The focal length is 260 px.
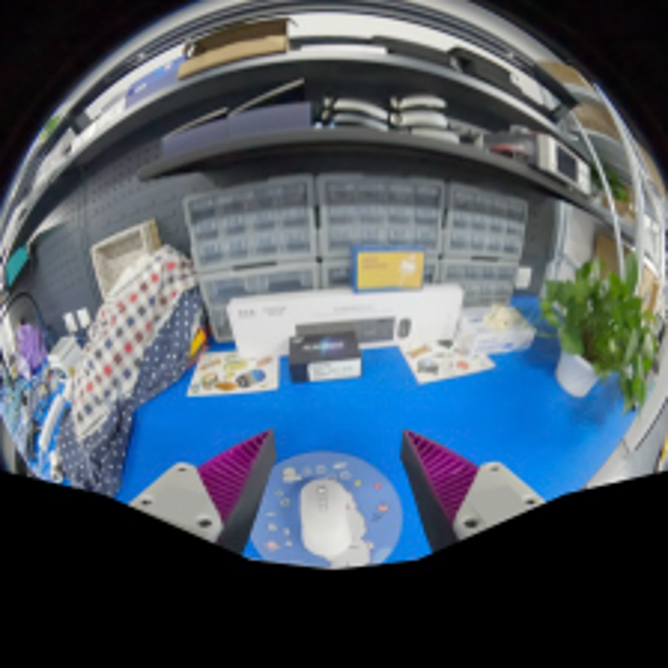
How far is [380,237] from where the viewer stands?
21.18 inches

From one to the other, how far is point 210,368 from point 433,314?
1.764 feet

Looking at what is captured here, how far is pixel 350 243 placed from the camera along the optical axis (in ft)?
1.767

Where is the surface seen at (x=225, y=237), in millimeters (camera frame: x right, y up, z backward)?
(-236, 207, -501)

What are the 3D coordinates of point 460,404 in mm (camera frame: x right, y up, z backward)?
(243, -137, -449)

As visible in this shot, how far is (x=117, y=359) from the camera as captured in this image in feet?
1.277

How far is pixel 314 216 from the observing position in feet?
1.634

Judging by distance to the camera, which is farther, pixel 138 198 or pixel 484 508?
pixel 138 198

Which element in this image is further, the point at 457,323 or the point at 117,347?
the point at 457,323

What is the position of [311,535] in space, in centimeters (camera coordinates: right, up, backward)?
(-2.9, -25.5, -25.3)

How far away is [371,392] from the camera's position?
49.3 centimetres

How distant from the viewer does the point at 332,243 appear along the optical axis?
53.2 centimetres

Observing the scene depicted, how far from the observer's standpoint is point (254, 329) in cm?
55.1

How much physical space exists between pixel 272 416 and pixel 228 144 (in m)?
0.463

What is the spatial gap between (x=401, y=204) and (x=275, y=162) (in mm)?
336

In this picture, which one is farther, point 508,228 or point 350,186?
point 508,228

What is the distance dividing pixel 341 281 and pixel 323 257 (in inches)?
2.74

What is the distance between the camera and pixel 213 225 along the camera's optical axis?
482mm

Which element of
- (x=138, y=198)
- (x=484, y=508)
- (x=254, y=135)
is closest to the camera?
(x=484, y=508)

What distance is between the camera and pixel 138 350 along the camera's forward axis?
1.425 feet

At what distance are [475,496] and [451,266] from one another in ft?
1.999

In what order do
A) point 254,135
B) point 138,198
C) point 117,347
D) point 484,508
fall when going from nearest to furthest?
point 484,508, point 254,135, point 117,347, point 138,198

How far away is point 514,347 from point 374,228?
46.7 centimetres
